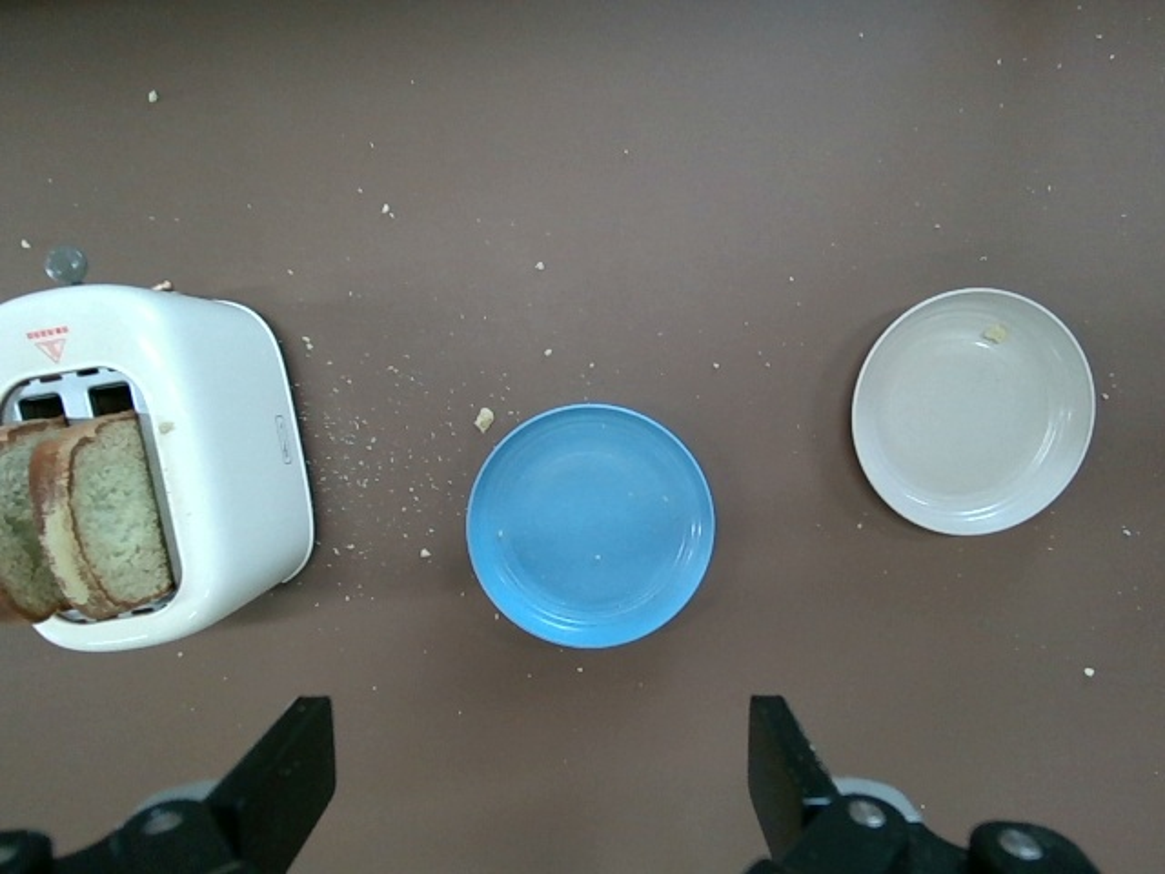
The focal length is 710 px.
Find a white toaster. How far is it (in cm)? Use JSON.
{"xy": [86, 350], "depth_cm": 40.9}
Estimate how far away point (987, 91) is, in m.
0.558
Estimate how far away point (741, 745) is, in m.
0.605
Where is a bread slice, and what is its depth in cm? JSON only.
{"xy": [95, 508], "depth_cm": 37.8}
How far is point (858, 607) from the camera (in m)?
0.594
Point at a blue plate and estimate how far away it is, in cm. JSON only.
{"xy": [592, 519], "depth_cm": 58.0}
